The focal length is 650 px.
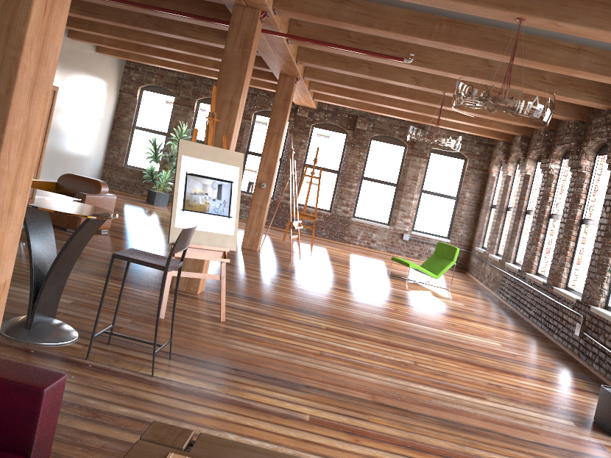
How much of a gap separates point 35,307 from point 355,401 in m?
2.31

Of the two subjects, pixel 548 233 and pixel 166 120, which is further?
pixel 166 120

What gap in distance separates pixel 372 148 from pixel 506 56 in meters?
9.46

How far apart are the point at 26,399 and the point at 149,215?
11012 millimetres

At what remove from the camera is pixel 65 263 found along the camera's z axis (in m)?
4.59

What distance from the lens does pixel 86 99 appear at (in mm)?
14397

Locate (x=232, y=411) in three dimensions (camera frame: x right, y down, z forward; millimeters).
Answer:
(-444, 1103, 4040)

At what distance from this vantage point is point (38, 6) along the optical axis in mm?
2446

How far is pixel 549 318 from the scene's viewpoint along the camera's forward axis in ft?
30.8

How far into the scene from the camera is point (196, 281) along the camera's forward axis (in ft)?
22.8

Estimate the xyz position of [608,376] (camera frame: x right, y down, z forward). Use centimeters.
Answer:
(328, 160, 720)

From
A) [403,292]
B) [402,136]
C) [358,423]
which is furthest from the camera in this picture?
[402,136]

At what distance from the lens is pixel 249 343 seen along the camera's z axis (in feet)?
18.3

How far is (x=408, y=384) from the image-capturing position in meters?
5.45

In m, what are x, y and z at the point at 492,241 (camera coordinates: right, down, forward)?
(3.98, 0.26, 13.91)

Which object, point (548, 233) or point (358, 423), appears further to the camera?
point (548, 233)

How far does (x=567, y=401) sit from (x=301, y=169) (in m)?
10.8

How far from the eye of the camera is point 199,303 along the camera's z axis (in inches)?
259

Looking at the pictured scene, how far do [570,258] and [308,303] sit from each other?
4134 mm

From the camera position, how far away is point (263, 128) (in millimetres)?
16192

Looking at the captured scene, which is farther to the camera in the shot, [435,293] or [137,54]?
[137,54]

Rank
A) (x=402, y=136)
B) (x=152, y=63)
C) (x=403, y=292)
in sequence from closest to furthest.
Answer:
(x=403, y=292)
(x=152, y=63)
(x=402, y=136)

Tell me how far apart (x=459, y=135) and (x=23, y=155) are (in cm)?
761
